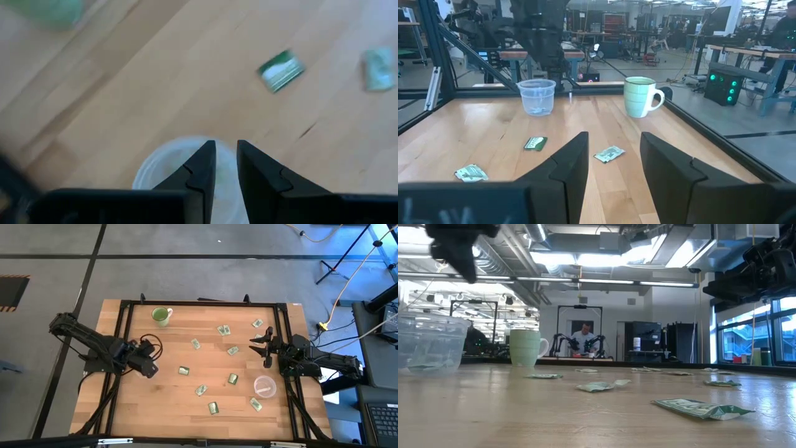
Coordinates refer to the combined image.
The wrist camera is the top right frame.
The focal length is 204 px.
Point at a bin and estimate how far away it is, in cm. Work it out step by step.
Location: (536, 96)
Endpoints: (521, 98), (553, 95)
Size in pixels = sqrt((553 - 521)^2 + (98 - 95)^2) = 32 px
Physical size ≈ 8.8 cm
Depth = focal length * physical size / size in pixels = 204 * 8.8 / 32 = 56.1 cm
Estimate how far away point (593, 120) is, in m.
0.569
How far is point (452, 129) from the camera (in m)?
0.496
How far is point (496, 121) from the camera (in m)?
0.544
